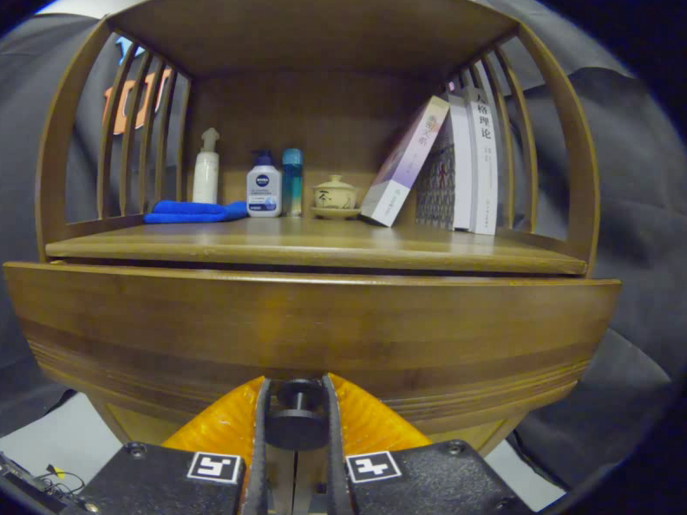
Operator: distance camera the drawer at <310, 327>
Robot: 0.156 m
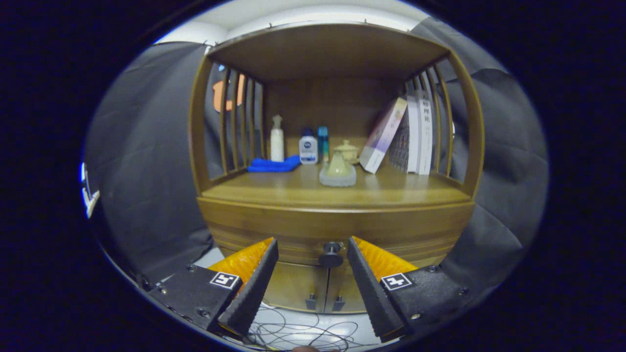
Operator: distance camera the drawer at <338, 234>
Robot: 0.214 m
